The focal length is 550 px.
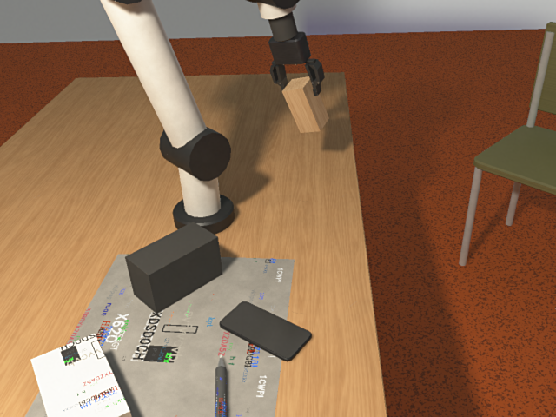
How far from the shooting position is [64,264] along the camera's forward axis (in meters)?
1.151

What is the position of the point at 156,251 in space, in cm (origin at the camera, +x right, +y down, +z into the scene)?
(-22.4, 8.0, 101.8)

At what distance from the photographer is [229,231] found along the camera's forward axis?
4.028ft

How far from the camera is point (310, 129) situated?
1.360 metres

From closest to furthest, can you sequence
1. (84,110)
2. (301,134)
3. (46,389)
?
(46,389) < (301,134) < (84,110)

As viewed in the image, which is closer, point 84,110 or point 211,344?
point 211,344

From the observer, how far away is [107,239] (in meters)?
1.222

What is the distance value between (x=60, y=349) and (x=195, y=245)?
29.4 cm

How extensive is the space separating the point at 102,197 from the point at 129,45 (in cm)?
51.7

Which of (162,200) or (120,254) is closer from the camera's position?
(120,254)

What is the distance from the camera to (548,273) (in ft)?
6.880

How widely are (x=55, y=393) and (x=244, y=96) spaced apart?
1.331 m

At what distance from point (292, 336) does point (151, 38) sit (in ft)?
1.882

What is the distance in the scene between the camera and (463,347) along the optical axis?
180.0 centimetres

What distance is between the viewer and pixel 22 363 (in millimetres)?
923

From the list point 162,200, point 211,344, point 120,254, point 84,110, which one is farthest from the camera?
point 84,110

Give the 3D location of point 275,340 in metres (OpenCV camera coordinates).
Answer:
(-0.004, 0.224, 0.930)

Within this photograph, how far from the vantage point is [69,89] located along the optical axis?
2067mm

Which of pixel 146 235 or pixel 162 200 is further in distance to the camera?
pixel 162 200

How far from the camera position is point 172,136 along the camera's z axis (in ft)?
3.634

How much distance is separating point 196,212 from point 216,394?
47.7 cm

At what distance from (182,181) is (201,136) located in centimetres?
13.5

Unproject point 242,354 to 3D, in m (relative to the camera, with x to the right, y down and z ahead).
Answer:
(-0.059, 0.245, 0.918)
